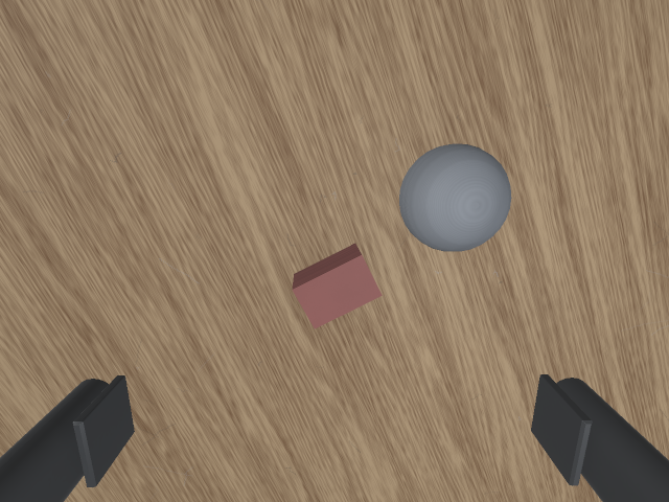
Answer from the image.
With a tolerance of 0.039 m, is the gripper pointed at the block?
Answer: yes
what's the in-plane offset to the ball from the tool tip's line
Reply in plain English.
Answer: 0.056 m to the right and 0.035 m up should do it.
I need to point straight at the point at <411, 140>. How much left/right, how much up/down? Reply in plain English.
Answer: Just 0.046 m to the right and 0.062 m up.
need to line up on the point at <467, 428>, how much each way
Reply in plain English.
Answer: Slide 0.098 m to the right and 0.138 m down.
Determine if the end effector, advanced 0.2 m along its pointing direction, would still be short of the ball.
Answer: no
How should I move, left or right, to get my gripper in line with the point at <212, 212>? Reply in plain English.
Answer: I'm going with left.
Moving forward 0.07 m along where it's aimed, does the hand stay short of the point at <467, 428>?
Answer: yes
